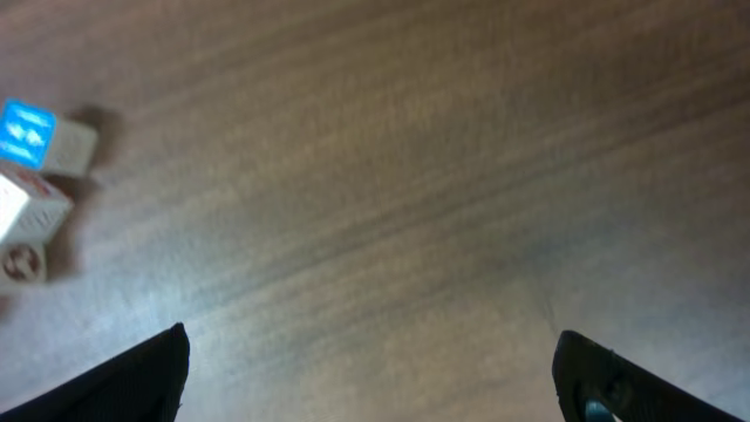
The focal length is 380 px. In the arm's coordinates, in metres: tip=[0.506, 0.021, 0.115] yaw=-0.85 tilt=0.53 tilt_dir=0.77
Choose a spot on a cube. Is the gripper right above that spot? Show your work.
Cube: pixel (48, 142)
Spot straight below the gripper: (378, 292)
Gap right in the picture: about -0.177 m
Gap up in the picture: about 0.081 m
Picture right, in the arm's axes = (cos(yaw), sin(yaw)) = (cos(-0.85), sin(-0.85)) = (0.660, -0.751)
Picture up, in the arm's axes = (-sin(yaw), cos(yaw)) = (0.751, 0.660)
Move = gap right * picture right + gap up * picture up = -0.177 * (0.660, -0.751) + 0.081 * (0.751, 0.660) = (-0.056, 0.186) m
New position = tip + move = (0.506, 0.021) + (-0.056, 0.186) = (0.450, 0.207) m
Distance to move = sqrt((-0.056)^2 + 0.186^2) = 0.194 m
Lined up (within 0.02 m)? 0.194 >= 0.02, so no
